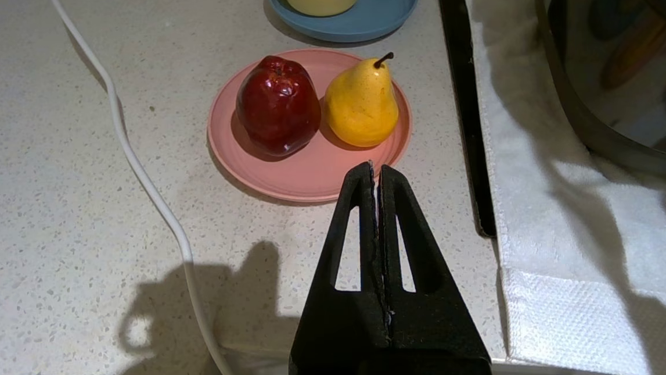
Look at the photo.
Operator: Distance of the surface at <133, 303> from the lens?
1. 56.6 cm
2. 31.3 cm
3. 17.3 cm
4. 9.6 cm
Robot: 2
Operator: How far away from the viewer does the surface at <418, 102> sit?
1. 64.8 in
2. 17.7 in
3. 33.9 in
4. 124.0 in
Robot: 2
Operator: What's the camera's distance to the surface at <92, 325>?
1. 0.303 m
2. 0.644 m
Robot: 1
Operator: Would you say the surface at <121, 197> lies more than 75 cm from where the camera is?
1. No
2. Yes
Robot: 1
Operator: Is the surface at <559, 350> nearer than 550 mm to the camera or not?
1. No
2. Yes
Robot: 2
